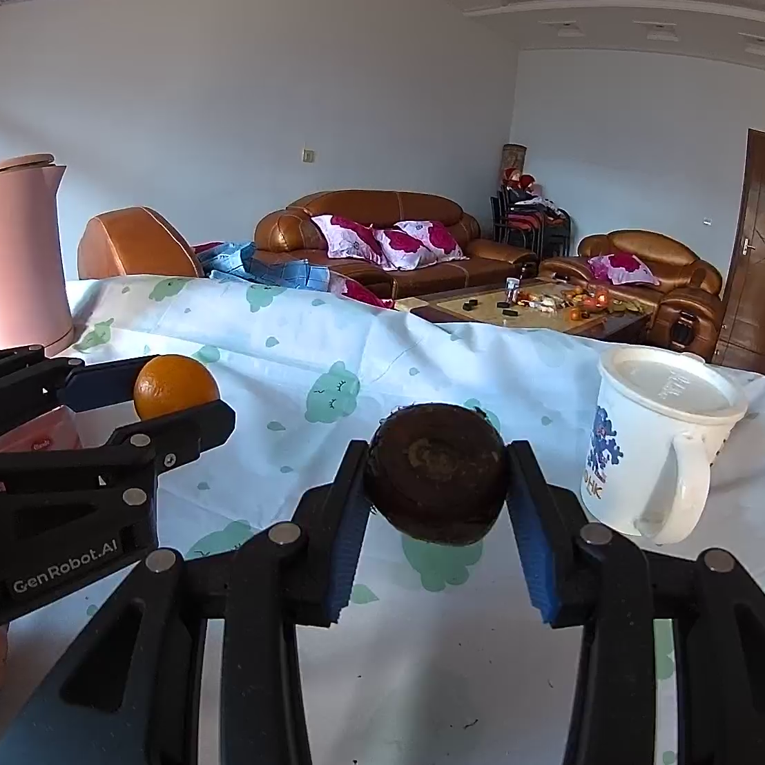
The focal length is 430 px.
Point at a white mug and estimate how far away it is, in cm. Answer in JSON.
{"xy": [666, 411], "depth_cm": 18.8}
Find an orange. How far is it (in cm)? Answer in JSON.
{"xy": [172, 383], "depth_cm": 14.1}
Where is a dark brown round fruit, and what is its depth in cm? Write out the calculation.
Pixel: (436, 470)
Edge pixels: (368, 460), (508, 485)
Size in the image = √((508 − 368)² + (485 − 460)²) = 142 px
Actual size ≈ 3.7 cm
Distance from the camera = focal length × actual size / size in the image = 430 × 3.7 / 142 = 11.2 cm
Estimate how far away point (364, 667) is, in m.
0.136
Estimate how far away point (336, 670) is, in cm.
13.2
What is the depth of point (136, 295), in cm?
40.9
